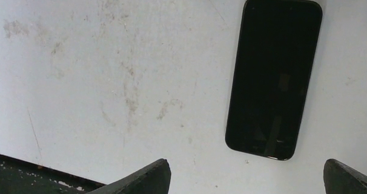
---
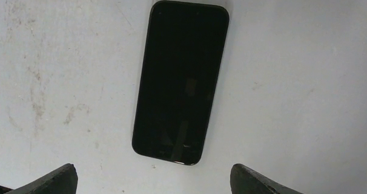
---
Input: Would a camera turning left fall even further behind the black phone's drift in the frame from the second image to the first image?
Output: Yes
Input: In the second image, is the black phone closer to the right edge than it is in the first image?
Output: No
